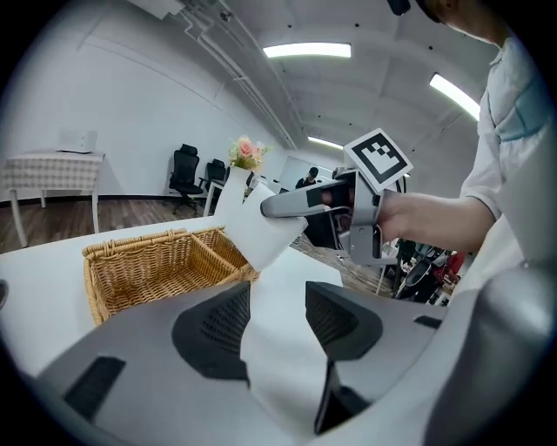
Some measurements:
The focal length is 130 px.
Figure out whether the point at column 204, row 197 or the point at column 218, row 183 is nearer the camera.
the point at column 218, row 183
From where this photo was taken, how far away is the point at column 178, row 199? No need to be exact.
2.3m
what's the real distance the point at column 178, row 199 to the point at column 211, row 119
No need to be exact.
1.8m
Estimate how far the point at column 218, row 183 lies from the point at column 251, row 184 in the physical scene. No need to be exact.
0.6m
